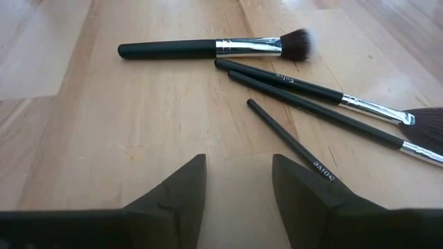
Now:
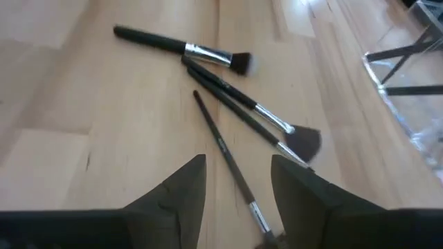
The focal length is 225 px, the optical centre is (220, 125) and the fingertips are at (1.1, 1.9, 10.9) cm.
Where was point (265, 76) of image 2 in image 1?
[329, 54]
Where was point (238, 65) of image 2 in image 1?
[292, 50]
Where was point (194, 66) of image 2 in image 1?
[236, 67]
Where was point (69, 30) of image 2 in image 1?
[66, 69]
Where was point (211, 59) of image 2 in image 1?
[252, 52]
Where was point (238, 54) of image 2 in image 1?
[287, 35]
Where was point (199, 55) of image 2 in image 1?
[236, 51]
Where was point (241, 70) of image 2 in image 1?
[298, 56]
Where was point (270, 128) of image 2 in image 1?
[377, 125]
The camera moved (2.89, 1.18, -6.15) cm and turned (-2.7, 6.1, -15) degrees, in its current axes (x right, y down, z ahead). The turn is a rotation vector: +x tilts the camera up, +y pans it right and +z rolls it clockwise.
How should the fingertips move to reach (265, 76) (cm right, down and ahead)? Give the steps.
In image 1: (329, 54)
Lens distortion: small
Without the rotation = (329, 54) rotated by (2.7, -6.1, 15) degrees = (317, 73)
Parallax in x = 317 - 265 = 52 px
Pixels from centre = 317 - 220 = 97 px
Depth = (focal length × move right - pixels from centre × move ahead) / parallax = (225 × 2.89 - 97 × (-6.15)) / 52 = (650.25 - (-596.55)) / 52 = 1246.8 / 52 = 24.0 cm
Right of the camera = (x - centre x) × depth / focal length = (265 - 220) × 24.0 / 225 = 4.8 cm
Down from the camera = (y - centre y) × depth / focal length = (76 - 125) × 24.0 / 225 = -5.2 cm
Offset = (right, down, depth) - fingertips = (4.8, -5.2, 24.0) - (1.1, 1.9, 10.9) = (3.7, -7.1, 13.1) cm
If I closed now, would that point be between the fingertips? no
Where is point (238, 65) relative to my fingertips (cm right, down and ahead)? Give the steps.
In image 1: (292, 50)
Lens distortion: small
Without the rotation = (292, 50) rotated by (2.7, -6.1, 15) degrees = (285, 59)
Parallax in x = 285 - 238 = 47 px
Pixels from centre = 285 - 220 = 65 px
Depth = (focal length × move right - pixels from centre × move ahead) / parallax = (225 × 2.89 - 65 × (-6.15)) / 47 = (650.25 - (-399.75)) / 47 = 1050 / 47 = 22.3 cm
Right of the camera = (x - centre x) × depth / focal length = (238 - 220) × 22.3 / 225 = 1.8 cm
Down from the camera = (y - centre y) × depth / focal length = (65 - 125) × 22.3 / 225 = -5.9 cm
Offset = (right, down, depth) - fingertips = (1.8, -5.9, 22.3) - (1.1, 1.9, 10.9) = (0.7, -7.8, 11.4) cm
If I closed now, would that point be between the fingertips? no
